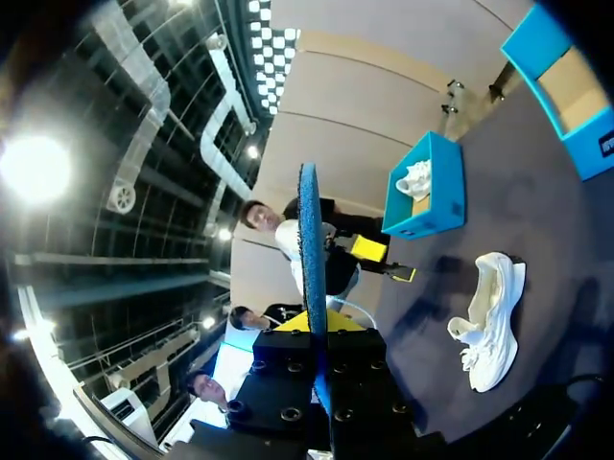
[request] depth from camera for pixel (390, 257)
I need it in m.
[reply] 1.014 m
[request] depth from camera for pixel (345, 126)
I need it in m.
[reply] 1.890 m
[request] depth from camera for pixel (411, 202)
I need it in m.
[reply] 0.877 m
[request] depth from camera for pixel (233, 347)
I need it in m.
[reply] 1.673 m
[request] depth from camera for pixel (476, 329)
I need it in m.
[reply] 0.268 m
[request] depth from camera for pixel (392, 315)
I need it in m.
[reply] 0.816 m
